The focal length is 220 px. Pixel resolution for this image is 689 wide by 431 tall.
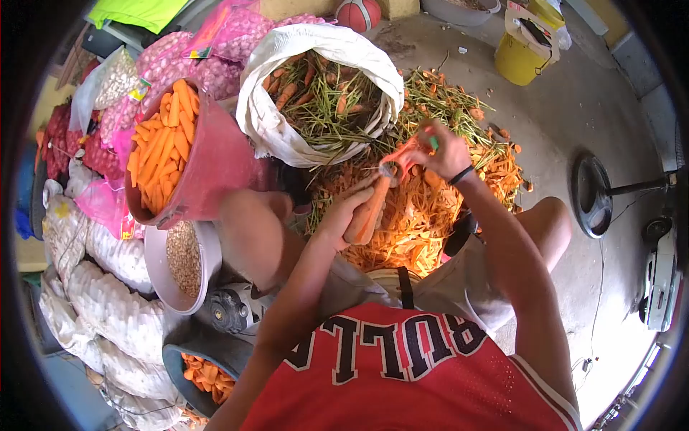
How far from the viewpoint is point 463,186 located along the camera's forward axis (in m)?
0.351

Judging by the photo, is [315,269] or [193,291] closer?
[315,269]

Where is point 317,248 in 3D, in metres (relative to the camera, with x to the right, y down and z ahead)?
(-0.061, 0.044, 0.365)

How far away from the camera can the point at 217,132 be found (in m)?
0.465

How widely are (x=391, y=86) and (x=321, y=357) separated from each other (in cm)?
63.0

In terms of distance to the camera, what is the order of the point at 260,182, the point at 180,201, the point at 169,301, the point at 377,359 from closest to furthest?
the point at 377,359
the point at 180,201
the point at 260,182
the point at 169,301

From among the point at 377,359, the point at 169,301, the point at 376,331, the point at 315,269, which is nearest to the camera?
the point at 377,359

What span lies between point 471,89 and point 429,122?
2.723 ft

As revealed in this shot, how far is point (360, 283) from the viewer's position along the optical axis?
46.1 cm

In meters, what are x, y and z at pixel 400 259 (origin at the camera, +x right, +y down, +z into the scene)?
(0.148, 0.118, 0.686)

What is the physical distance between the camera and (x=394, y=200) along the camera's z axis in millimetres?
591

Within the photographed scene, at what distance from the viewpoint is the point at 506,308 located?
0.306 m

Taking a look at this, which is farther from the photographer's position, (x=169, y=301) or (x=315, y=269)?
(x=169, y=301)

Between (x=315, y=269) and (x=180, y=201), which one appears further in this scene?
(x=180, y=201)

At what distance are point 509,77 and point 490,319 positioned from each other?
1.283 meters

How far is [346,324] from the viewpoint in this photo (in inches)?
12.51

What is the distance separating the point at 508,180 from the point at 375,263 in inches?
26.37

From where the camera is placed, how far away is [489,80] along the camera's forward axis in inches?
33.05

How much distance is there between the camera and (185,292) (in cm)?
92.1

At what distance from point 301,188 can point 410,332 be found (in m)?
0.720

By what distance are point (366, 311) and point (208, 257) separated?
2.498 ft

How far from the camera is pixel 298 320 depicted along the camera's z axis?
335mm

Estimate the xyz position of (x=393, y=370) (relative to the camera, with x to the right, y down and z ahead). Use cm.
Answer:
(5.3, 19.5, 24.0)
